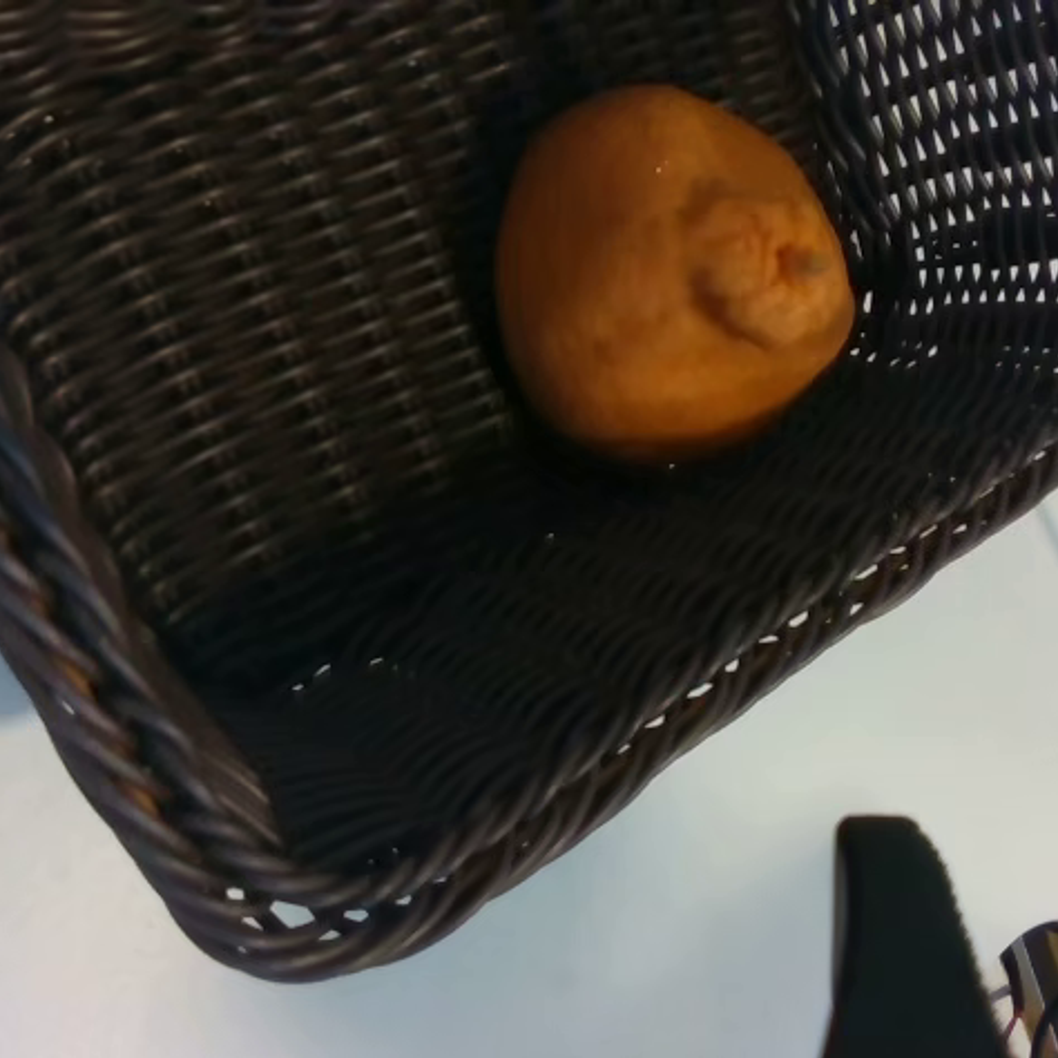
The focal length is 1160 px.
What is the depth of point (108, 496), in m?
0.226
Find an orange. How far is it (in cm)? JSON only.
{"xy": [666, 268], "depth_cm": 25.4}
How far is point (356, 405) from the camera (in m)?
0.254
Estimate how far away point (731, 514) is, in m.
0.260
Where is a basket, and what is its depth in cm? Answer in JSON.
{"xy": [18, 559], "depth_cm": 15.9}
